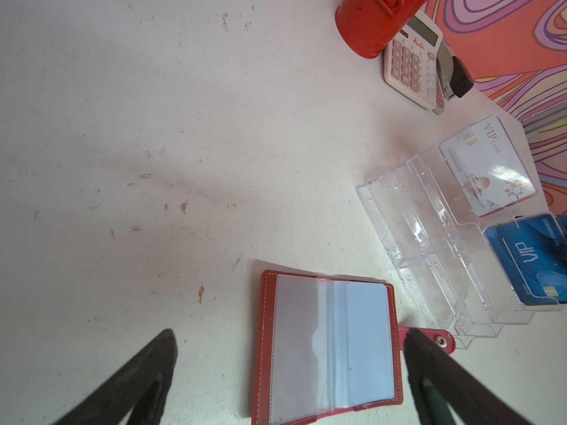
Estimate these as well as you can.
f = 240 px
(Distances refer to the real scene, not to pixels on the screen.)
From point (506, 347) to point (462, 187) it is 25.4 cm.
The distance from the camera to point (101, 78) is 18.8 cm.
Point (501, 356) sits 32.4 cm from the camera.
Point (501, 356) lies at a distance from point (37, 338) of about 49.5 cm.
